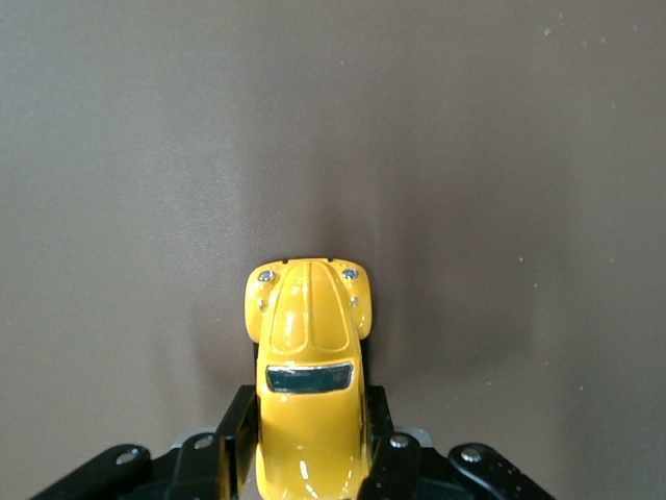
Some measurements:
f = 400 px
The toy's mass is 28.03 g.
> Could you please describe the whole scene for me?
A yellow toy car with a dark windscreen sits between two black gripper fingers at the bottom of the view. The surface around it is plain, greyish-brown and slightly shiny, with a few small pale specks and some soft, dark reflections or shadows.
> Please report the distance between the lens and the car at (309, 334). I need it in m.
The distance between the camera and the car at (309, 334) comes out to 0.138 m.
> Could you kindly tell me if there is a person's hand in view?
No, there is no hand in view.
> What distance separates the surface at (307, 284) from the camera? I need it in m.
The estimated depth of the surface at (307, 284) from the camera is 0.144 m.
> Between the car at (309, 334) and the surface at (307, 284), how far is it? I need it in m.
The Euclidean distance from the surface at (307, 284) to the car at (309, 334) measures 0.018 m.
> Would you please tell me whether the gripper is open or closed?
Closed around an object.
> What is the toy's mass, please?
28.03 g
